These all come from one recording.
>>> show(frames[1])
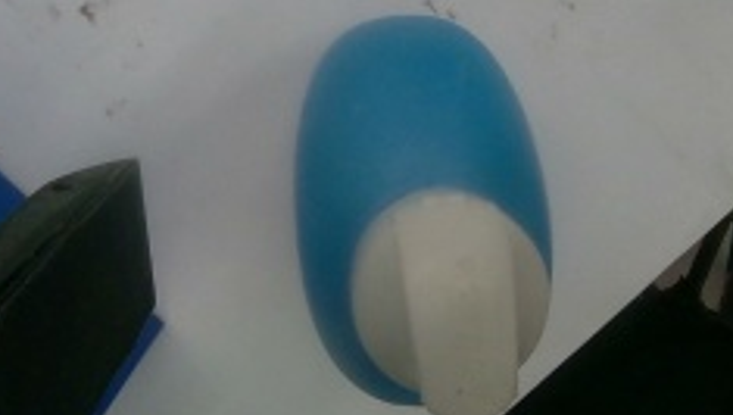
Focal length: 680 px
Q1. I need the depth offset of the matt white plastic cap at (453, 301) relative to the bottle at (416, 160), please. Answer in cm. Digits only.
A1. -2.3

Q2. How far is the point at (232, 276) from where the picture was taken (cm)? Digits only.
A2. 30.3

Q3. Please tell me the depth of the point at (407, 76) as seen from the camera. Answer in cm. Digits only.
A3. 13.5

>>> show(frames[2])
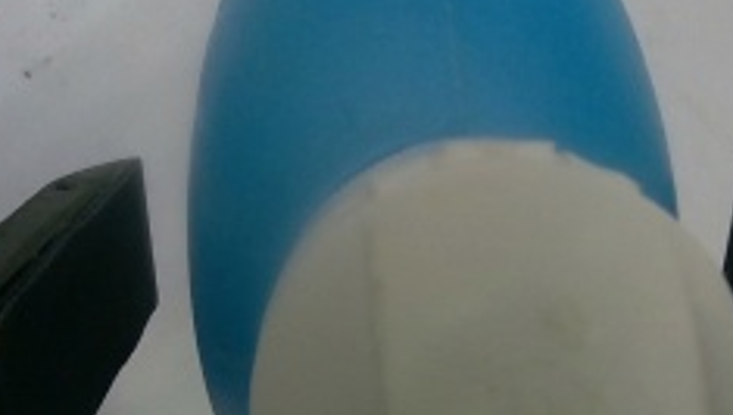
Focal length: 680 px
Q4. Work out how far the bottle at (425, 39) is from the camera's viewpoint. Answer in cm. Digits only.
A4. 6.0

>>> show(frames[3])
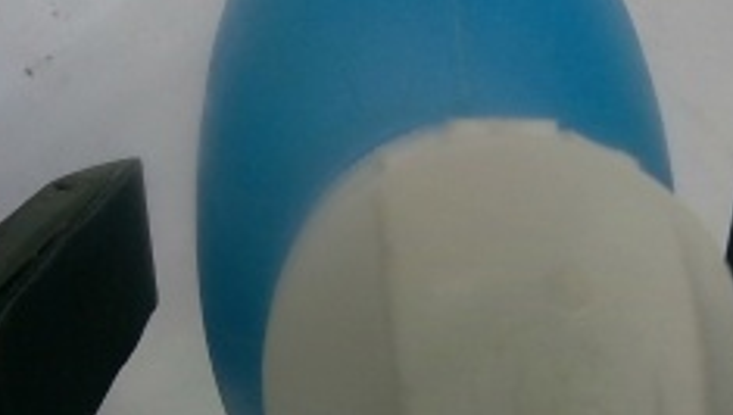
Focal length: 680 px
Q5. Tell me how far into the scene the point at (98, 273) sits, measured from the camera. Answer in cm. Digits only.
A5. 8.6

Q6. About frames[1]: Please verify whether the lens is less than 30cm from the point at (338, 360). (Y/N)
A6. Y

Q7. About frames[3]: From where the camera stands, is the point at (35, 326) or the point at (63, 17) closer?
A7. point at (35, 326)

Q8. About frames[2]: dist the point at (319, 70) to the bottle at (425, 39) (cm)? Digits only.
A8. 1.0

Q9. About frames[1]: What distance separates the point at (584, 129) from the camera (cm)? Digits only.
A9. 30.0

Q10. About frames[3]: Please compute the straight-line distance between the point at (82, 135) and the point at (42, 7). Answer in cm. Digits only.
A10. 4.4

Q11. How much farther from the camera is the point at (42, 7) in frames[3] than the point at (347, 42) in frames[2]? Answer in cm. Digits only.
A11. 15.4

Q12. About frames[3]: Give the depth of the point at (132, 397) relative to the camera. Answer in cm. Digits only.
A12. 24.0

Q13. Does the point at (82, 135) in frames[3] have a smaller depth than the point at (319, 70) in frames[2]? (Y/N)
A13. N

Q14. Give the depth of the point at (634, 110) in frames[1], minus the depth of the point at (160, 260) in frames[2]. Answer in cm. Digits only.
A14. 6.8

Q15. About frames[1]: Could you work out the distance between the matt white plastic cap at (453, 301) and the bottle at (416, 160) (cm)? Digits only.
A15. 3.3

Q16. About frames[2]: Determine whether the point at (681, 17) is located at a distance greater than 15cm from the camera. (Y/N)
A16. Y

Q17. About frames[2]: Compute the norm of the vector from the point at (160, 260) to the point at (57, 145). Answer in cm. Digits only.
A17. 5.1

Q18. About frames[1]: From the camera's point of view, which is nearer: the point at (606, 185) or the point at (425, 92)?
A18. point at (425, 92)

